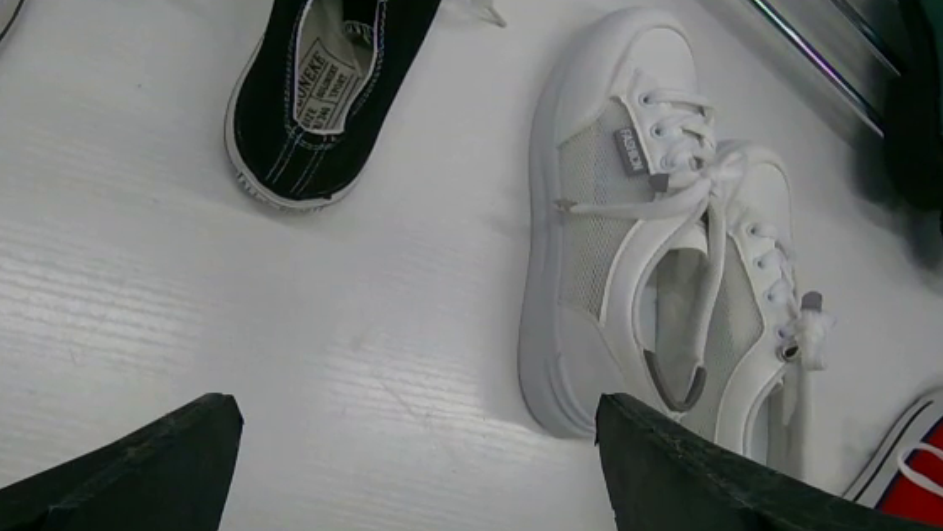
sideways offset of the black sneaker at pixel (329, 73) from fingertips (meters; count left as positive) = +0.05
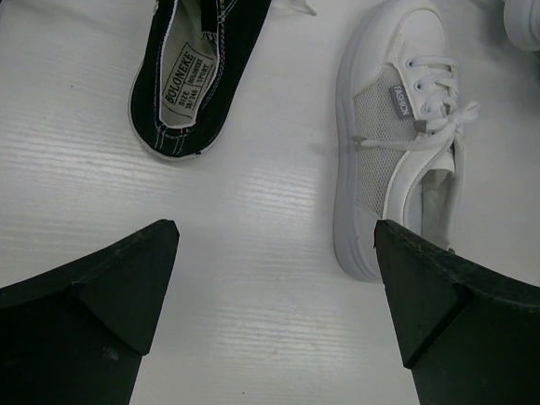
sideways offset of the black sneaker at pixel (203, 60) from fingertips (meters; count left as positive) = +0.05
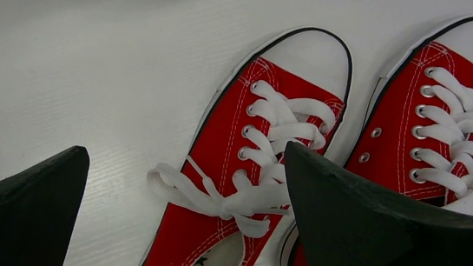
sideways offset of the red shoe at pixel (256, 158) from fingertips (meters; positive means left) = -0.04
